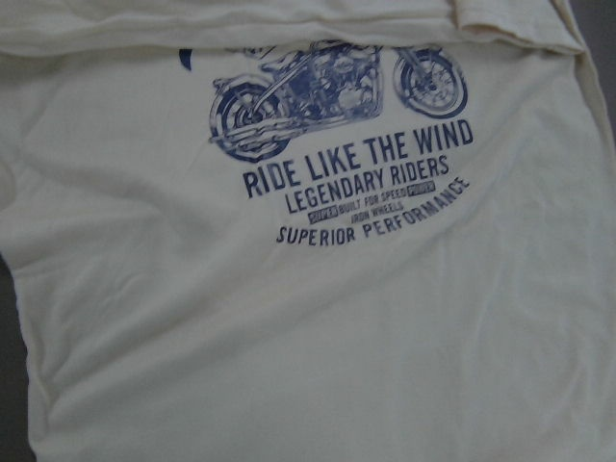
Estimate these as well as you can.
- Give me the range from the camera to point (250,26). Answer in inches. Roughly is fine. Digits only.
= 10
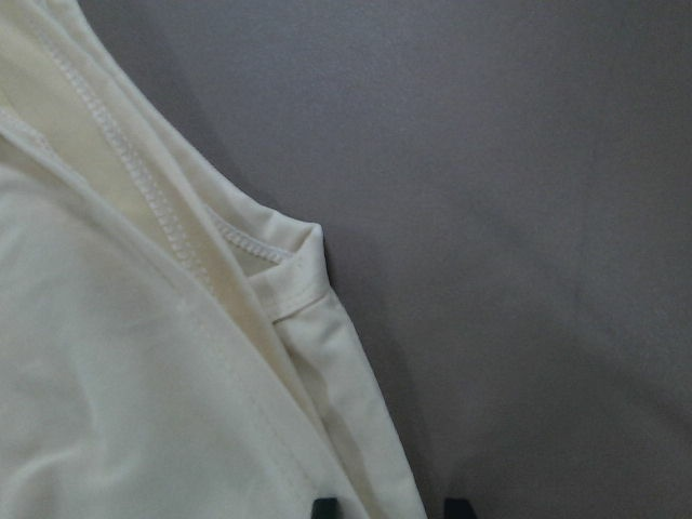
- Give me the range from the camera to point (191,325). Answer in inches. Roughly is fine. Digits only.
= 6
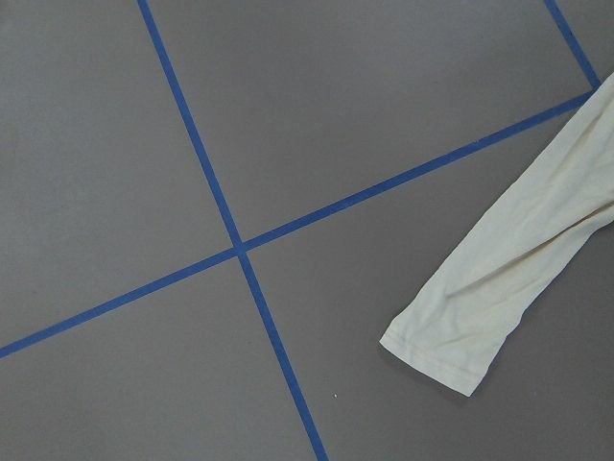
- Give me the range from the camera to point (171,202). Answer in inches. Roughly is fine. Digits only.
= 19
